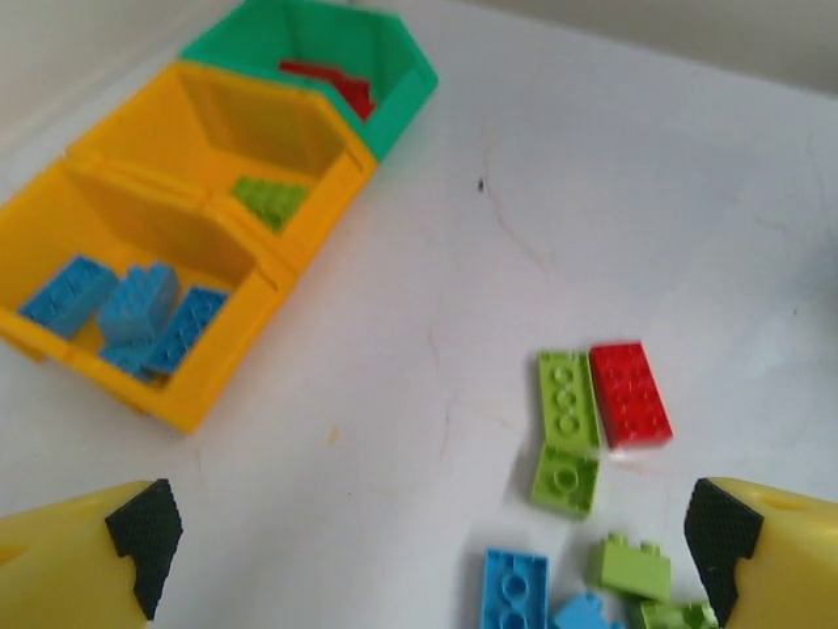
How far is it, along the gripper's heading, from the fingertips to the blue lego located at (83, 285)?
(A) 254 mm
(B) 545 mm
A

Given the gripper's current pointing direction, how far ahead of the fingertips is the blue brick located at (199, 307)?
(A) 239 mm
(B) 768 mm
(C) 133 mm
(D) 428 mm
A

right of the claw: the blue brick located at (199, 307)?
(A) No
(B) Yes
A

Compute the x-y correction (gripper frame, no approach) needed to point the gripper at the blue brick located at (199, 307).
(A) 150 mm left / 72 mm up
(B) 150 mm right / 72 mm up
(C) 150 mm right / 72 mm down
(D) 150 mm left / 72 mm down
D

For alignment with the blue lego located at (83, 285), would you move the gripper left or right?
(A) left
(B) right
A

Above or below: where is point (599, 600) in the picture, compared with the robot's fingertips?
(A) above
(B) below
B

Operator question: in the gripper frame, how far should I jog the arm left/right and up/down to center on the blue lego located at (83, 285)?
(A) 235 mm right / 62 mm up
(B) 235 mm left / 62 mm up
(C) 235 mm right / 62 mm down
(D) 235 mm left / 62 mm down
D

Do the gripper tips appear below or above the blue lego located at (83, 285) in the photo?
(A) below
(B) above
A

